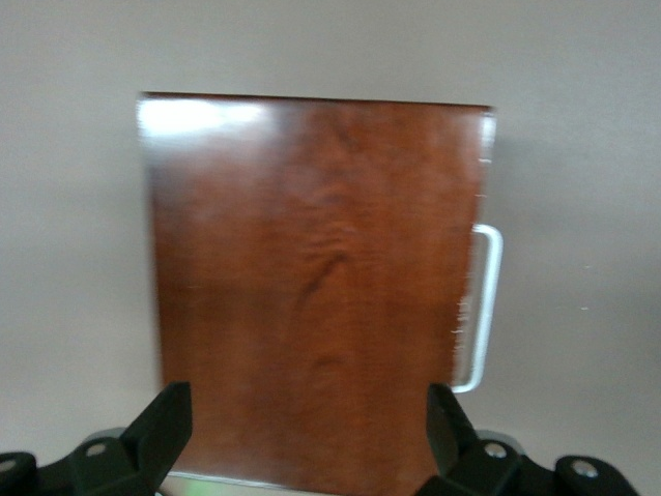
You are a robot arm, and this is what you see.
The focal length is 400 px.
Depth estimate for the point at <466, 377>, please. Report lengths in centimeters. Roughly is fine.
55
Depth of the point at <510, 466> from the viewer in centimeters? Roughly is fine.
10
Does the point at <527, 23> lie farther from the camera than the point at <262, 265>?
Yes.
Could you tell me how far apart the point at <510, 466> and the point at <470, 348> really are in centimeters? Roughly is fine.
47
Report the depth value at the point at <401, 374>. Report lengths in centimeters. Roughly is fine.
33
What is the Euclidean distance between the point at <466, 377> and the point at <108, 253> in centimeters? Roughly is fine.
53
